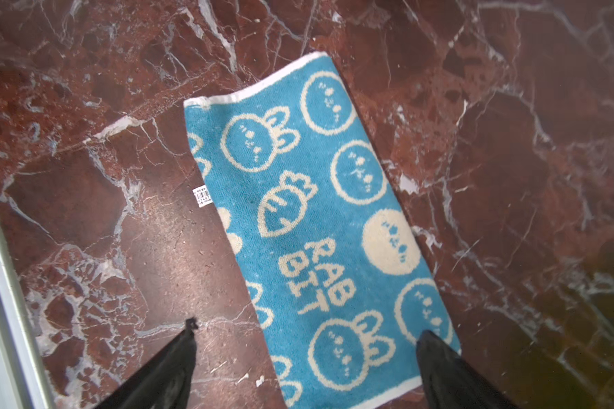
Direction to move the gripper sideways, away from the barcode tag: right.
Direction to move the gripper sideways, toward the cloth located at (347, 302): right.
